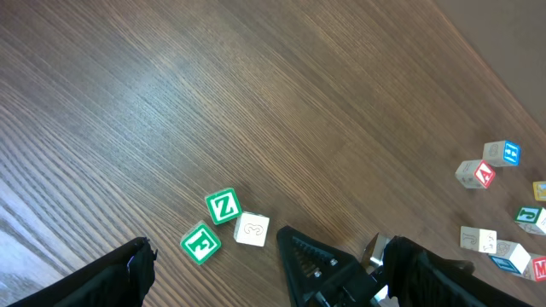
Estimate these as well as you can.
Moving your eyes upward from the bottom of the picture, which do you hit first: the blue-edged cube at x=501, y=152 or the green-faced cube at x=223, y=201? The green-faced cube
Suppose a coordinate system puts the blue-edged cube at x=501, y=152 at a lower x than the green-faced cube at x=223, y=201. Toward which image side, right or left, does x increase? Left
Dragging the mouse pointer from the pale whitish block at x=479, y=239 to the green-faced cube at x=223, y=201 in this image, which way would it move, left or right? Left
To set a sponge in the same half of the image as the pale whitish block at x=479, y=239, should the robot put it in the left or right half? Right
